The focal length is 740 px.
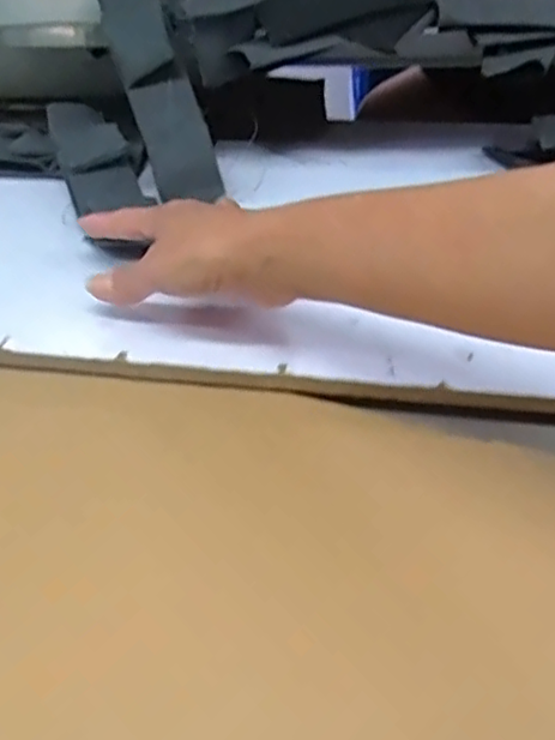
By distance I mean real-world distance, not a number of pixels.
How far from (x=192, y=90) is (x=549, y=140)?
0.254 metres

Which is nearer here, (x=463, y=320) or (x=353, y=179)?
(x=463, y=320)

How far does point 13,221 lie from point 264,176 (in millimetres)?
189

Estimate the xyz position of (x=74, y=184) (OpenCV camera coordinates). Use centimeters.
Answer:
(-14.1, -12.9, 51.3)

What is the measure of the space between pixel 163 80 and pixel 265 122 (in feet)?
0.392

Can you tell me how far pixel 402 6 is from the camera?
51.4cm

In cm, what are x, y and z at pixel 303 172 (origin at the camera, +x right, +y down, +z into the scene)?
(2.0, -15.3, 57.5)

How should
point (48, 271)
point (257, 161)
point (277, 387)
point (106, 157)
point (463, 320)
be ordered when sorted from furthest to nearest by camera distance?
point (257, 161)
point (106, 157)
point (48, 271)
point (277, 387)
point (463, 320)

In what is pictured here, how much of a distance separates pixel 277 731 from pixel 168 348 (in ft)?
0.628

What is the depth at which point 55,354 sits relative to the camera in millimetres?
392

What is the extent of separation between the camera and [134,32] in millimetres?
524

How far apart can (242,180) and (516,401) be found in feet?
0.977

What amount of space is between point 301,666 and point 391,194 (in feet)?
0.714

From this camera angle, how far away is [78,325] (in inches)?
16.17

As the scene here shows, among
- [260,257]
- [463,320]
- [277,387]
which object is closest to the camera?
[463,320]

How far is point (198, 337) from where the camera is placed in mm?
400

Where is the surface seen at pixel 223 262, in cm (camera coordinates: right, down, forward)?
(-2.5, -4.9, 33.8)

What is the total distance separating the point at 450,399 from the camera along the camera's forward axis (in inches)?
14.36

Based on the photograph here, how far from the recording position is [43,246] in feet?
1.601

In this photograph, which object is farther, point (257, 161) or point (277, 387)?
point (257, 161)

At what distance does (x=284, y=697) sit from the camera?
0.345 metres

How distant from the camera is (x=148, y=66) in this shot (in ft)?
1.732

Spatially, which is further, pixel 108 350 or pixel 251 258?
pixel 108 350
